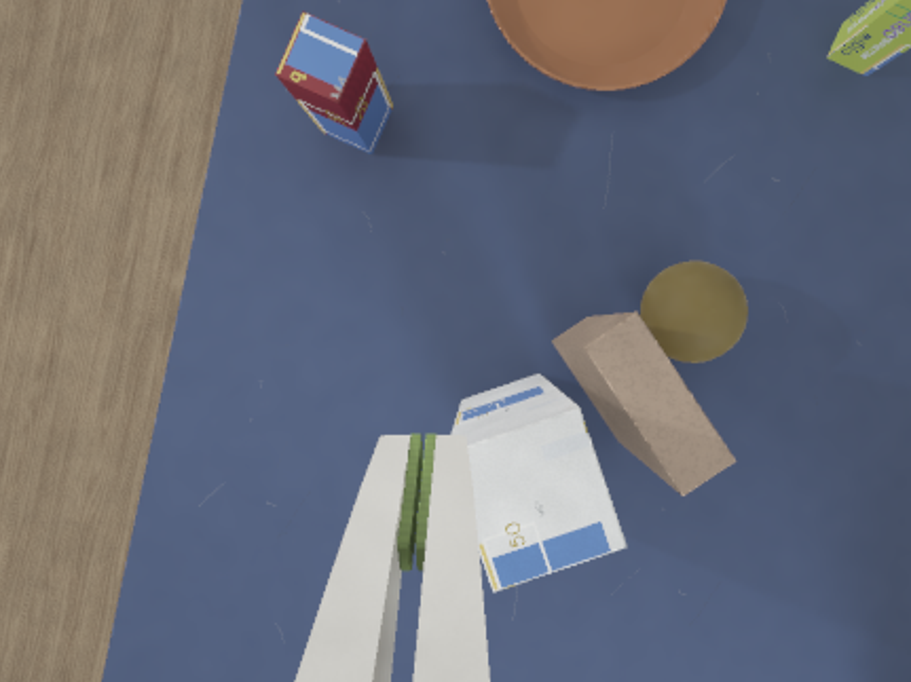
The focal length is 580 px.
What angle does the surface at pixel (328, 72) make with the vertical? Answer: 90°.
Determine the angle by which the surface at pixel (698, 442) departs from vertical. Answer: 90°.
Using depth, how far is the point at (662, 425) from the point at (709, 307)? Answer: 0.09 metres.
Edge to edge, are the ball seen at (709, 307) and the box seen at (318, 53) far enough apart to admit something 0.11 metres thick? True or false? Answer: True.
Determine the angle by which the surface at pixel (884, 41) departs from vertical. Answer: 0°.
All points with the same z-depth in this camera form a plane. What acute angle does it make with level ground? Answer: 3°.
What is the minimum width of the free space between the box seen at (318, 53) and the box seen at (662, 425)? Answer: 0.16 metres.
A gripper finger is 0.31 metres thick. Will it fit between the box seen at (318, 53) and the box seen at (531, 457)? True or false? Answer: False.
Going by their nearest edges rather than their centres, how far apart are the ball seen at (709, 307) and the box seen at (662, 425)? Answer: 0.02 metres.
